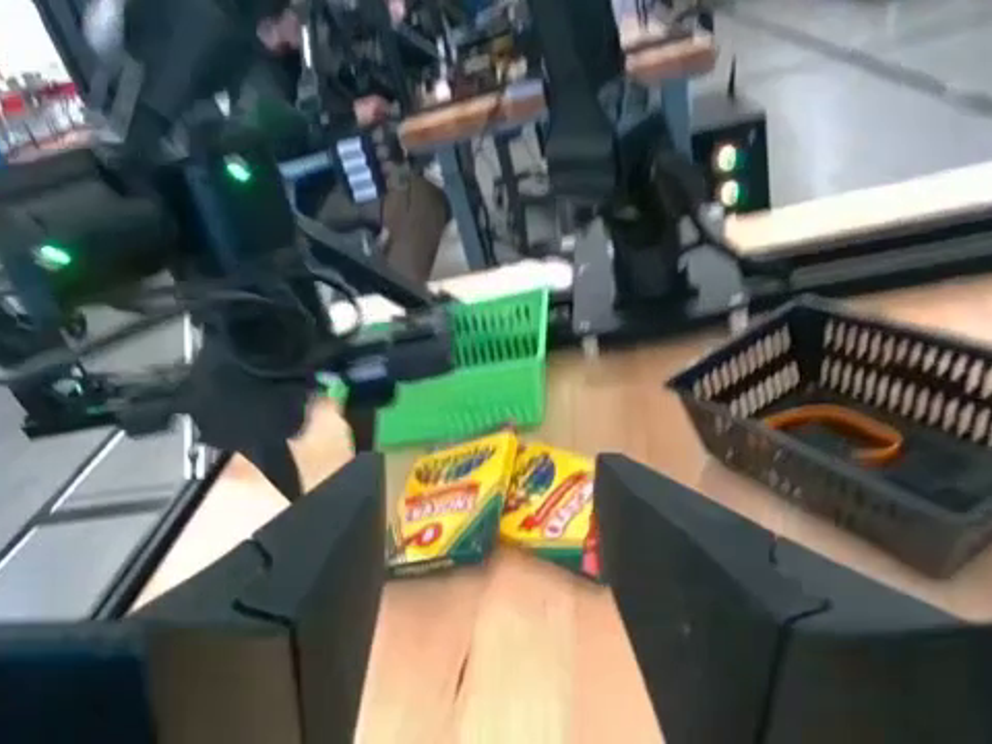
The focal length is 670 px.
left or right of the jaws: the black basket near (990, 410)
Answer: right
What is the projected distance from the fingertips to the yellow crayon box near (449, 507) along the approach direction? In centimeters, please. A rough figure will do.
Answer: ~24 cm
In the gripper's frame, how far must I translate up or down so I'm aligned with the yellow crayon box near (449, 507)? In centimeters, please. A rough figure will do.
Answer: 15 cm down
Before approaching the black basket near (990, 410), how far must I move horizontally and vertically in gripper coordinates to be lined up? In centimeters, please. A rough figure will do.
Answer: 25 cm right, then 7 cm down
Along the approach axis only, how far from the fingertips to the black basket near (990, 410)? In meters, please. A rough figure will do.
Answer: ~0.19 m
